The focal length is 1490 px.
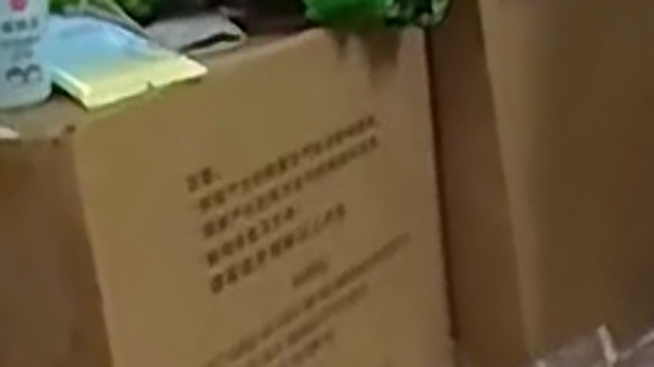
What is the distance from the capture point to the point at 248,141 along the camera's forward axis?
646 millimetres

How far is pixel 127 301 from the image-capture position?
1.909 ft

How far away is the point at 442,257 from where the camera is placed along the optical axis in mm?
800

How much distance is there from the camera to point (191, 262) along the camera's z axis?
612 mm

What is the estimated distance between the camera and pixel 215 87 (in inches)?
24.78

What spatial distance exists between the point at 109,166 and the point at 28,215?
3.6 cm

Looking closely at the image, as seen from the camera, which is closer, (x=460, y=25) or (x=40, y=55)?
(x=40, y=55)

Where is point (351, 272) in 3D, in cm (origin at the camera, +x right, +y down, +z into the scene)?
(1.2, 4.3, 72.3)

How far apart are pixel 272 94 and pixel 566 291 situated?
303mm

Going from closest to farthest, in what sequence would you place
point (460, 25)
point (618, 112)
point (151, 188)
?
point (151, 188)
point (460, 25)
point (618, 112)

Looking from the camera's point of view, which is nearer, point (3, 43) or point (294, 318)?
point (3, 43)

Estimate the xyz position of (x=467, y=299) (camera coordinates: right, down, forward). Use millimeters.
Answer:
(76, 62, 802)

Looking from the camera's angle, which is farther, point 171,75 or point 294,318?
point 294,318

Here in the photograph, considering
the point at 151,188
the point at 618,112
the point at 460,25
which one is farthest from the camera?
the point at 618,112

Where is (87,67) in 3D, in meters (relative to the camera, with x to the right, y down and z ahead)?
(-0.100, -0.049, 0.622)

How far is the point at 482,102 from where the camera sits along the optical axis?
0.781 m

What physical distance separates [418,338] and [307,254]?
115 millimetres

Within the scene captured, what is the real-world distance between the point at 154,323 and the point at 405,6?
0.215m

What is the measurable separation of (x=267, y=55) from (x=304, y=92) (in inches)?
1.25

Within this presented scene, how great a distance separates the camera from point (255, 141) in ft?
2.133

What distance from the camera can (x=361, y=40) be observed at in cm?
73.0

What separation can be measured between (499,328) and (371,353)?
0.092 meters

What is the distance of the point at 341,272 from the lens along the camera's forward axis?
2.344 ft
